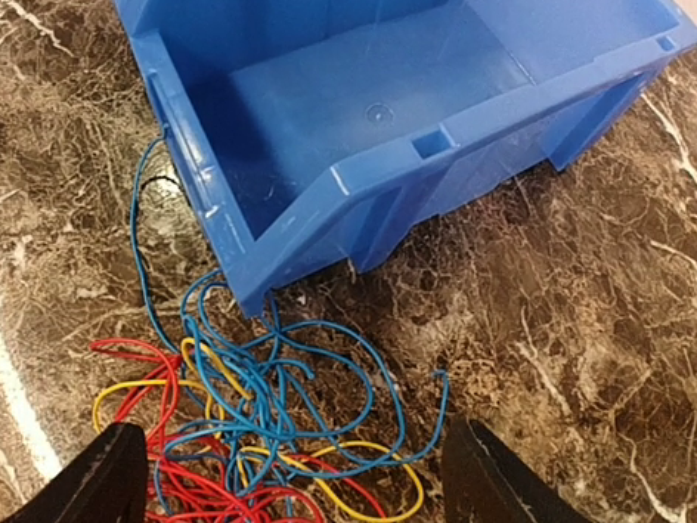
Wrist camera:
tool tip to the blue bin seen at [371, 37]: 10.3 in.
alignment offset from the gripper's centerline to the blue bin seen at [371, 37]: 1.9 in to the right; 1.7 in up.
